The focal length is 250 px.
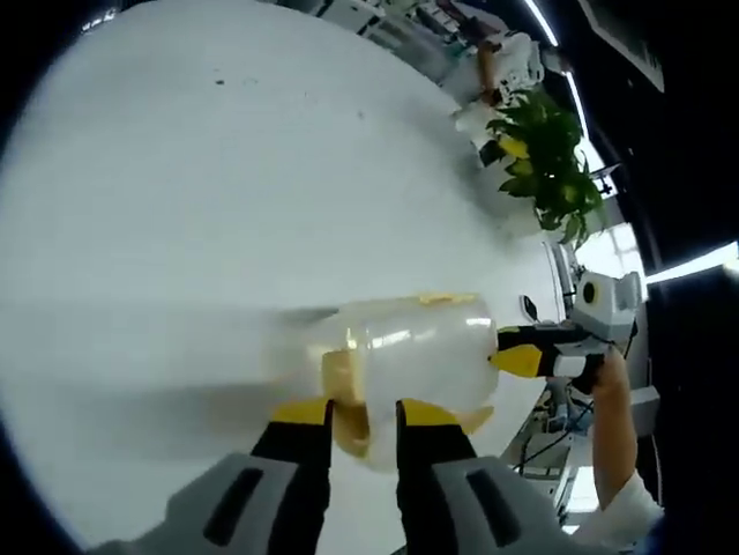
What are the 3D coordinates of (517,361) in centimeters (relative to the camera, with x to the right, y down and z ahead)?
(13.2, 6.4, 17.3)

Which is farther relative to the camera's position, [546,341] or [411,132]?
[411,132]

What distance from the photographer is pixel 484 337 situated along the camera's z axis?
0.191 metres

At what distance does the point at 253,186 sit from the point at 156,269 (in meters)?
0.107

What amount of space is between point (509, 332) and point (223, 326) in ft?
0.899

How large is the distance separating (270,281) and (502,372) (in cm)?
41.7

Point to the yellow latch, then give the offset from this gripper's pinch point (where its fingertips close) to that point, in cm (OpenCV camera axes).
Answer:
(343, 393), offset (-0.8, 0.2, -1.2)

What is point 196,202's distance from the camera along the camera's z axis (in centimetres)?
15.0

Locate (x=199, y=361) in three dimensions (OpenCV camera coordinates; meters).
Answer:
(-0.111, 0.049, 0.130)

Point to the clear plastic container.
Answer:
(410, 353)

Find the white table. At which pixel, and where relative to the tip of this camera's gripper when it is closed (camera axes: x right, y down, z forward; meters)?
(196,208), offset (-0.128, -0.111, 0.025)

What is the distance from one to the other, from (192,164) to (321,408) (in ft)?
0.691

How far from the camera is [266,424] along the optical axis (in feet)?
0.477

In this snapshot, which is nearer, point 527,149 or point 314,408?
point 314,408

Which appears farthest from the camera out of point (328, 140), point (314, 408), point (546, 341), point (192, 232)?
point (328, 140)

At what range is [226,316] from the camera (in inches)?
5.92

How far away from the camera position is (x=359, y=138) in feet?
0.940

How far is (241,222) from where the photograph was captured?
0.171m

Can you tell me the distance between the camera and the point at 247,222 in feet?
0.572

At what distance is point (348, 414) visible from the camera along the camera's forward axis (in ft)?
0.359

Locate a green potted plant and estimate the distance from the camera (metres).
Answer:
(543,149), 0.314 metres
